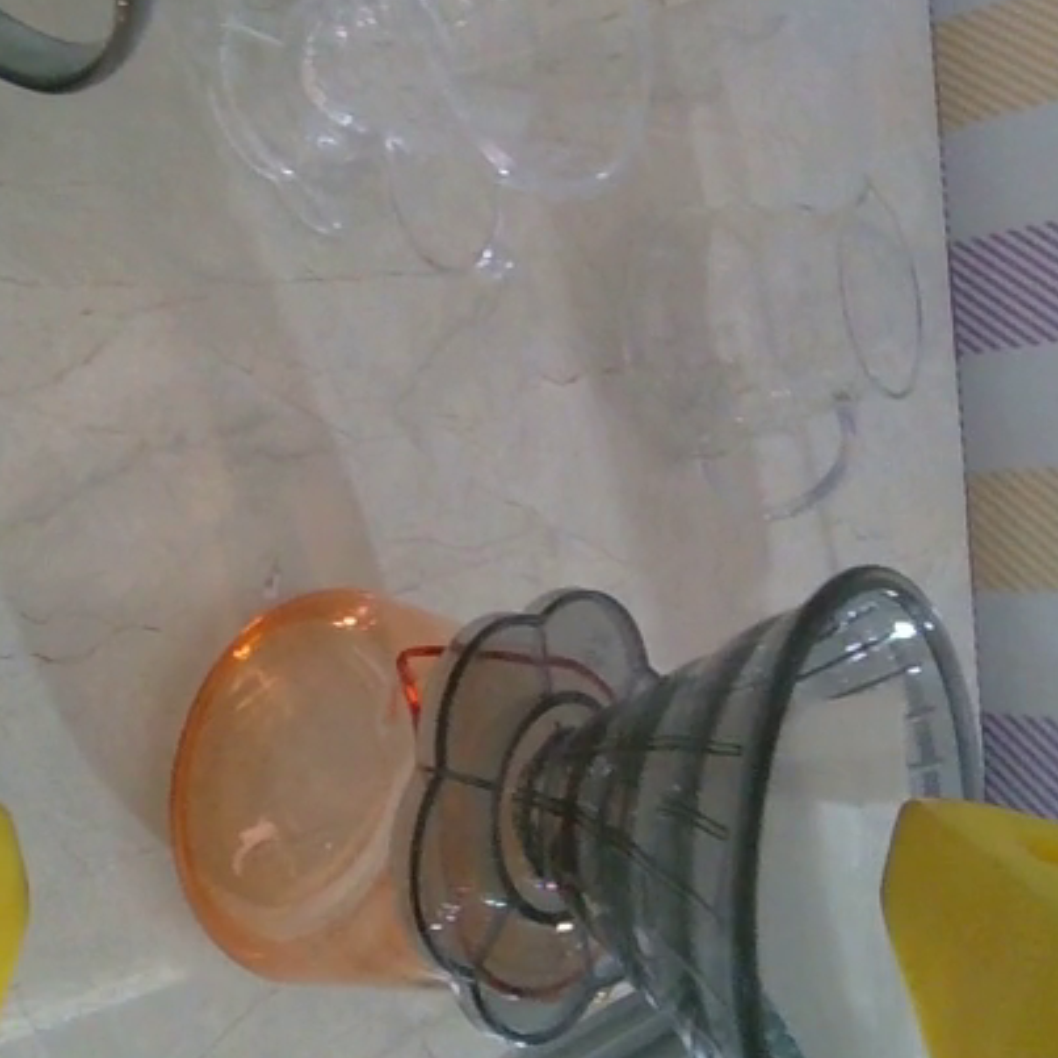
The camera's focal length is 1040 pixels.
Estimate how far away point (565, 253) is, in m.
0.402
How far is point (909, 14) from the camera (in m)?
0.717
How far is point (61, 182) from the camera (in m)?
0.254
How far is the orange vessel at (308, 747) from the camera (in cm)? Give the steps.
Real size ≈ 10.7 cm
Opposite edges: (305, 984), (311, 595)
Apparent size = sqrt((311 - 305)^2 + (984 - 595)^2) = 389 px
Depth = focal length * real size / apparent size = 1040 * 10.7 / 389 = 28.6 cm
